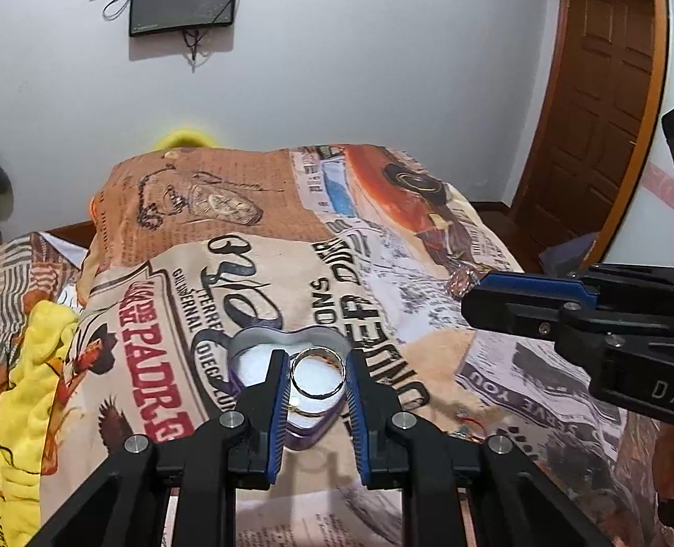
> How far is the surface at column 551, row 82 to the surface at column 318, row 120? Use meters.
1.580 metres
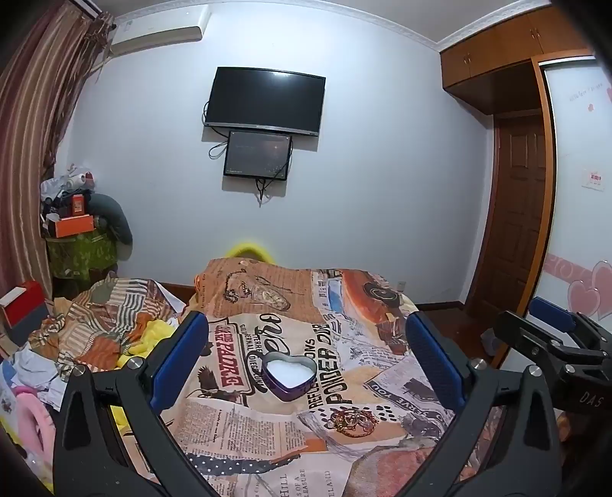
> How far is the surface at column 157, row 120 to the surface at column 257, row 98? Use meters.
0.724 metres
